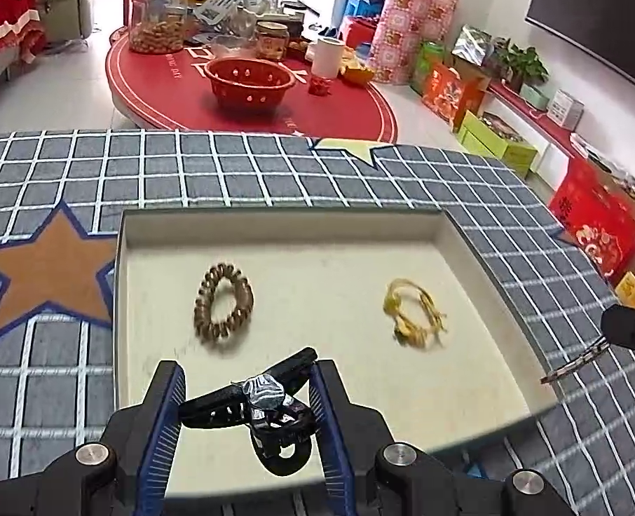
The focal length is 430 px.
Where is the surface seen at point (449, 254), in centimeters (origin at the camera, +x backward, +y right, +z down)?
(-39.8, 12.6, -0.3)

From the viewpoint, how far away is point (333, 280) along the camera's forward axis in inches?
13.43

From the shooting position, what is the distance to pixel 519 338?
0.32m

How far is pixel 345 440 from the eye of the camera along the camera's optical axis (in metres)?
0.08

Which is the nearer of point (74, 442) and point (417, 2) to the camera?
point (74, 442)

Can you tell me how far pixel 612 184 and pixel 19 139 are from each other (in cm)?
188.7

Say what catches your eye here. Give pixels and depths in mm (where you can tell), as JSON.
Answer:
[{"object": "yellow cord bracelet", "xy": [415, 314]}, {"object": "grey checked cloth", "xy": [18, 384], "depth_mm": 210}, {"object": "red round table", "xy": [172, 92], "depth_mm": 828}, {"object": "shallow tray", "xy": [284, 219], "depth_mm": 349}, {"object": "black hair clip", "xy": [267, 409], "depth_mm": 106}, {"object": "brown bead bracelet", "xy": [221, 303]}]

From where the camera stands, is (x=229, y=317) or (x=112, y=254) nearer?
(x=229, y=317)

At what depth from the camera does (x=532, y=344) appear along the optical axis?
30.5 centimetres

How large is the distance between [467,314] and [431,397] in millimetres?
100

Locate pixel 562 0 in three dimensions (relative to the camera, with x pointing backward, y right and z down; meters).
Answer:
(-1.694, 1.337, -1.307)

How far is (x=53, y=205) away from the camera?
13.05 inches

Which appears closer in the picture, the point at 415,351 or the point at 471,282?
the point at 415,351

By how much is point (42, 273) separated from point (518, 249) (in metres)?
0.47

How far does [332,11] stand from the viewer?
3107 mm

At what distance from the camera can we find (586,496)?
0.25 m

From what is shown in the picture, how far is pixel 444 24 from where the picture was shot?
2340 mm

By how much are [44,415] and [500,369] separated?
1.069 feet
